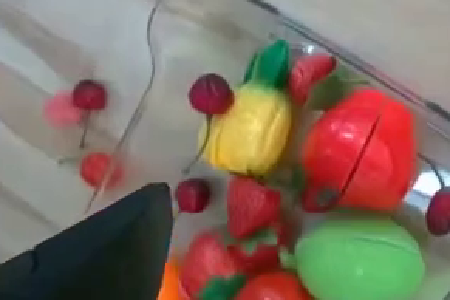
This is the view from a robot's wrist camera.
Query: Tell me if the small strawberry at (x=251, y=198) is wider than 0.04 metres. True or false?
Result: False
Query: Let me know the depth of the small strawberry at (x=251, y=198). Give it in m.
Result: 0.274 metres
